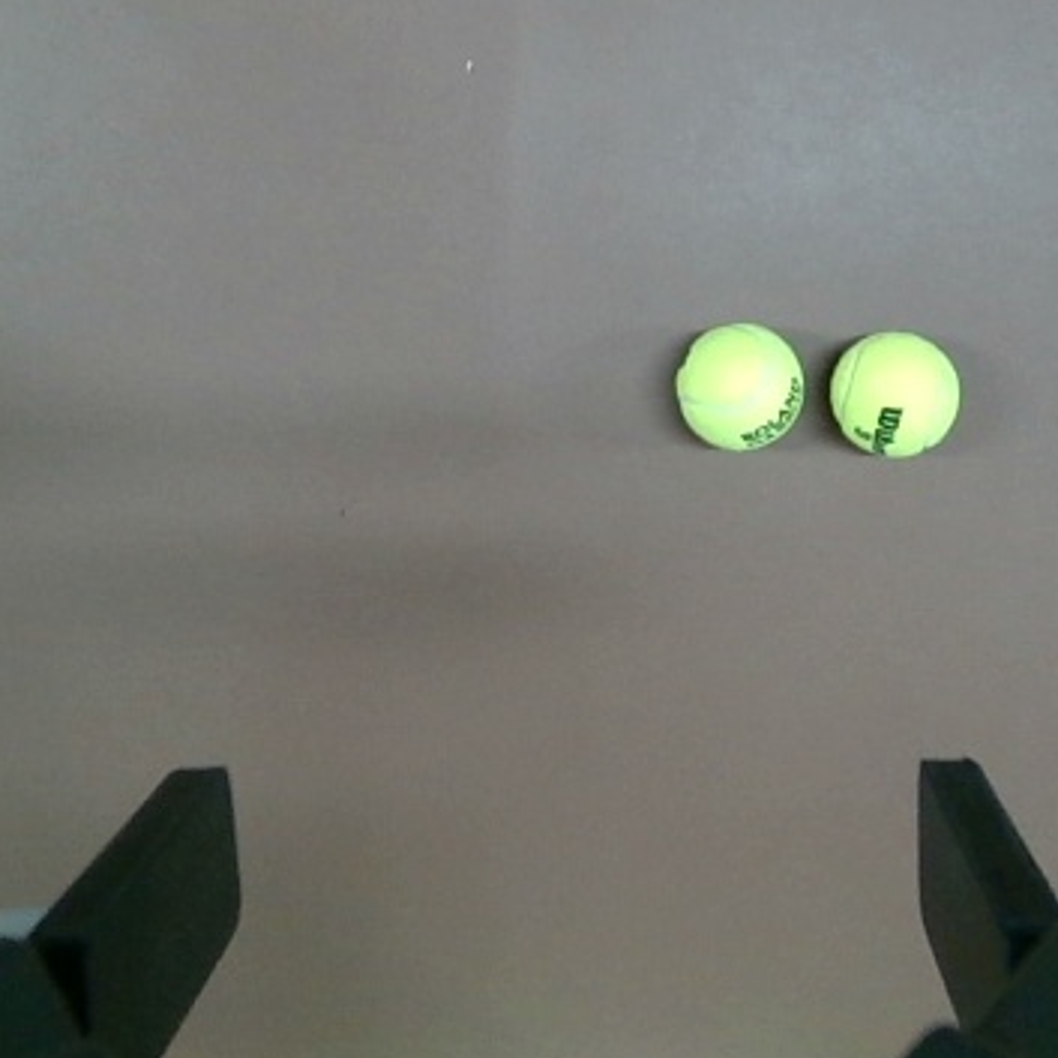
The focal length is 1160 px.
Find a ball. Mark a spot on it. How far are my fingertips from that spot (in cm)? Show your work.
Where the fingertips would meet: pixel (578, 783), depth: about 16.4 cm
Ball: pixel (738, 385), depth: about 59.1 cm
Ahead = object depth - fingertip depth = 59.1 - 16.4 = 42.7 cm
Right of the fingertips: about 5.3 cm
Down from the fingertips: about -4.8 cm
Total distance = sqrt(ahead^2 + right^2 + down^2) = sqrt(42.7^2 + 5.3^2 + (-4.8)^2) = 43.3 cm
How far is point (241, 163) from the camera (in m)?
0.638
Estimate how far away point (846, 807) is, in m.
0.681
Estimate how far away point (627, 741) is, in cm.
67.6
